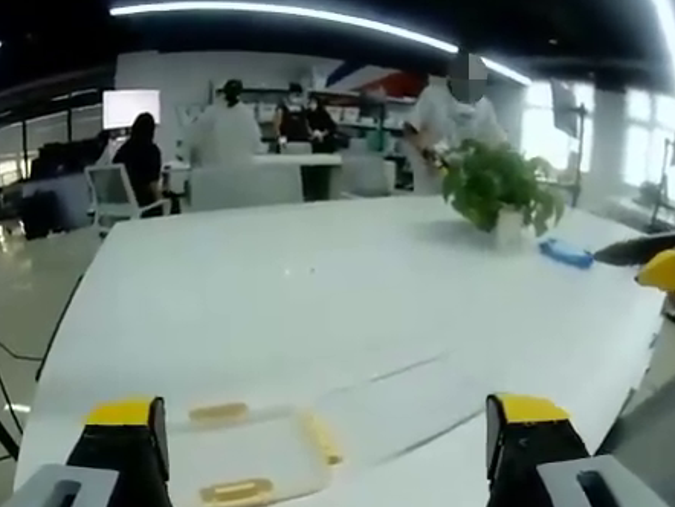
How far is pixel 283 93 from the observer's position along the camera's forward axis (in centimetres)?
464.2

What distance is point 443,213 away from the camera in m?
1.22

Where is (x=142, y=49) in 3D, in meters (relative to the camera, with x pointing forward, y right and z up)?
(3.399, -2.820, 2.978)

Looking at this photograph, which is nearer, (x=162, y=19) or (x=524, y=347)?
(x=524, y=347)

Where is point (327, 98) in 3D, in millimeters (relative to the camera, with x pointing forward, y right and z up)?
(4827, -146, 2503)

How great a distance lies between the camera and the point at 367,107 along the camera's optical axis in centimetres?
426.8

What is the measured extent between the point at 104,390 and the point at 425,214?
1126 millimetres

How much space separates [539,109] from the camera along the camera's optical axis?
433.1cm

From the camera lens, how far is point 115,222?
6.250 ft

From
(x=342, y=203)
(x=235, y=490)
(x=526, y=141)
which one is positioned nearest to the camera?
(x=235, y=490)

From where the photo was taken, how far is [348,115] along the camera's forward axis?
4.77m

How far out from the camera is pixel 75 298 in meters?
0.48

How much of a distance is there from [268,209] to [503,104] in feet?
18.41

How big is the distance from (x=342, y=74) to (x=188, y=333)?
5.62m

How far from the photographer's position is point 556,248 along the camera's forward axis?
801 millimetres

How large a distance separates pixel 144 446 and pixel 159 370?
0.35 metres

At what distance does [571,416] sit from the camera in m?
0.29

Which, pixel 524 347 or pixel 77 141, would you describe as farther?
pixel 77 141

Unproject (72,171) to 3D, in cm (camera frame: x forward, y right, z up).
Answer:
(325.1, -363.8, 111.5)

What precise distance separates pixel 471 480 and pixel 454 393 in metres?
0.13

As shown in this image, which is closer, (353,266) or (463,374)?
(463,374)

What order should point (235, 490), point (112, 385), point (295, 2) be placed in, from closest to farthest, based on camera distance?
point (235, 490) < point (112, 385) < point (295, 2)

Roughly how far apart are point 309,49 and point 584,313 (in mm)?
5429
